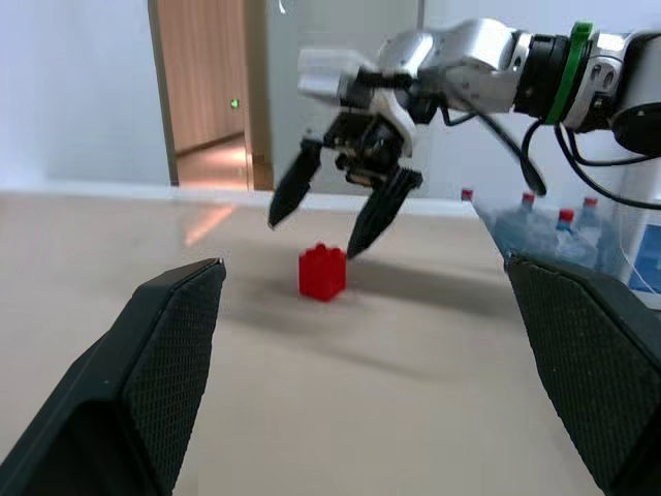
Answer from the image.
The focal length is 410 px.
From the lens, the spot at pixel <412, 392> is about 25 cm away.
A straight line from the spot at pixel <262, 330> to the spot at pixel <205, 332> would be 23 cm long.
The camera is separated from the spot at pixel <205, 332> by 9 cm.
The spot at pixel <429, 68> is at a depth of 31 cm.
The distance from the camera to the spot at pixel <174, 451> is 7 cm.
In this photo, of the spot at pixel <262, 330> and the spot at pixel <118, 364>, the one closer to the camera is the spot at pixel <118, 364>.
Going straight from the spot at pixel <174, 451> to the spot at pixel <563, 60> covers 34 cm.
